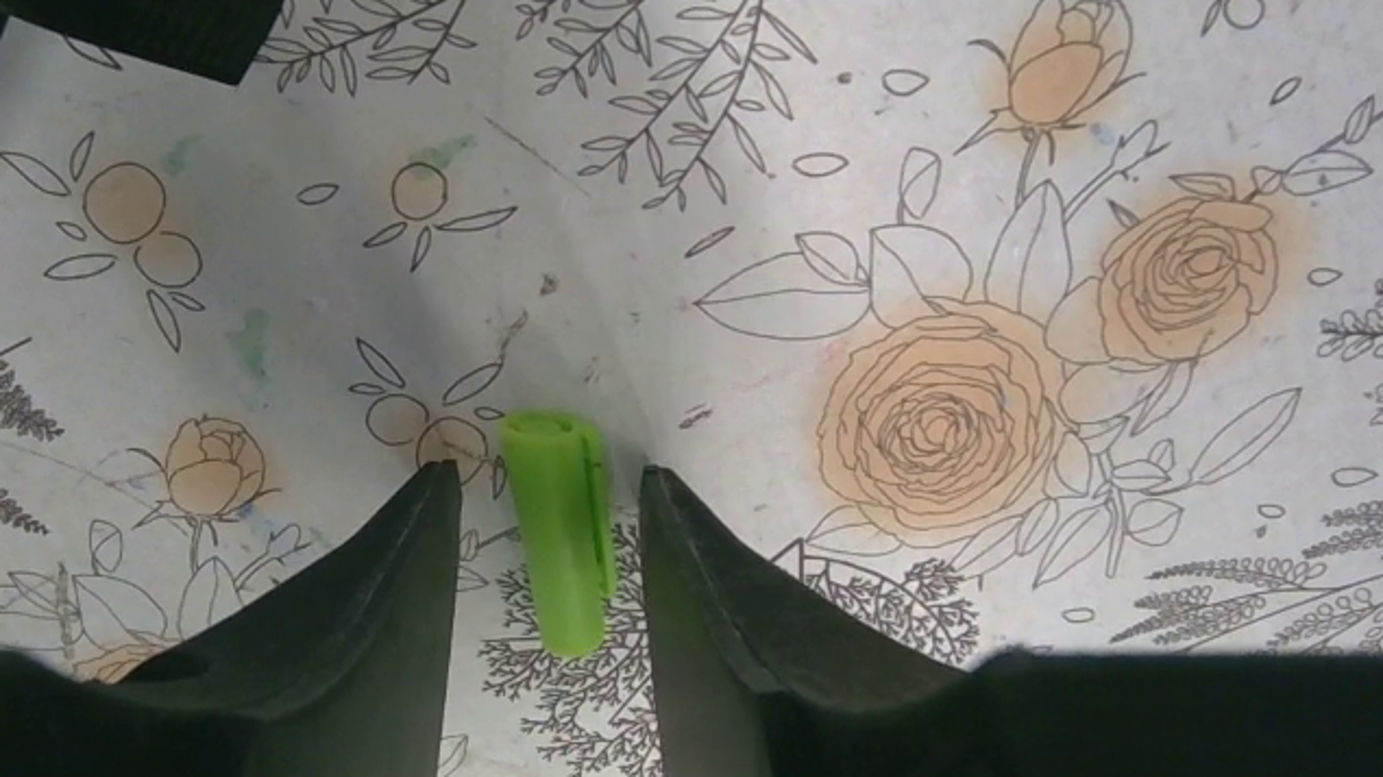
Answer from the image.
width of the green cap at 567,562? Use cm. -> 1.4 cm
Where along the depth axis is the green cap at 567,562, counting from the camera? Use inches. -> 5.8 in
